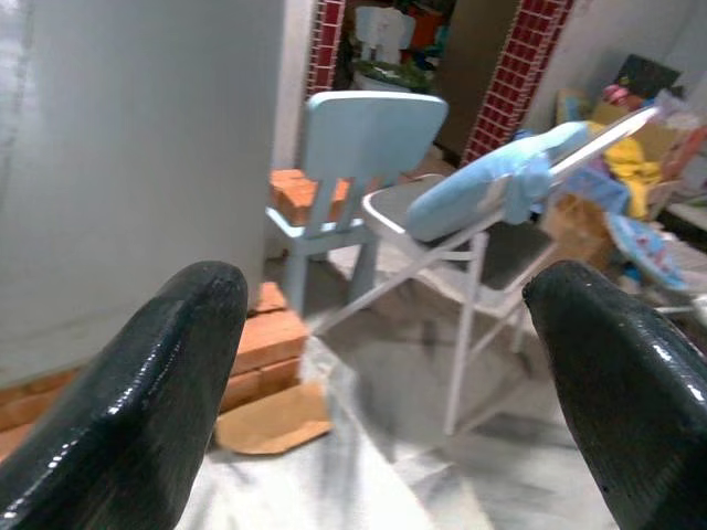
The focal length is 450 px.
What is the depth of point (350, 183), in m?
1.012
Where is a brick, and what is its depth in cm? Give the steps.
Position in the image: (273, 337)
Opposite edges: (258, 315), (273, 362)
Apparent span = √((273 - 258)² + (362 - 315)²) = 49 px
Physical span ≈ 10.3 cm
Distance = focal length · physical span / apparent span = 450 · 10.3 / 49 = 94.6 cm
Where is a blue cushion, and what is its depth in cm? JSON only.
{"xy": [443, 210], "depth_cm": 79.1}
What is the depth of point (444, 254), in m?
0.857
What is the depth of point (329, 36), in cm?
111.2
